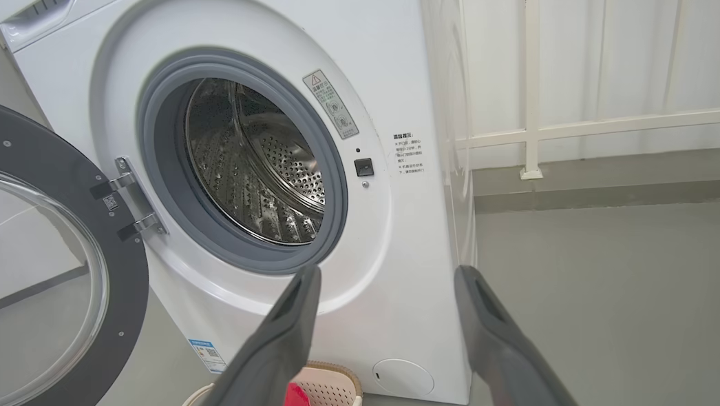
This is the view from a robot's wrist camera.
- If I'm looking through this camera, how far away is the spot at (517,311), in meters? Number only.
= 0.722
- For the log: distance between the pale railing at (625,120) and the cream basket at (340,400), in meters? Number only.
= 1.106
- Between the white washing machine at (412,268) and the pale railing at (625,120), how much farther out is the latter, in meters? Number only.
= 0.548
